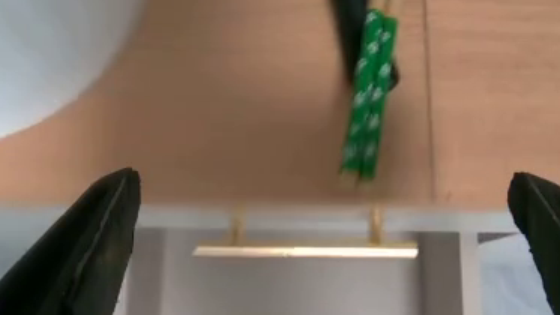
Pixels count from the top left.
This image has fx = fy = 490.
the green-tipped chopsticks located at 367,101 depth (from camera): 205mm
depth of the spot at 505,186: 198mm
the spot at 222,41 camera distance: 217mm
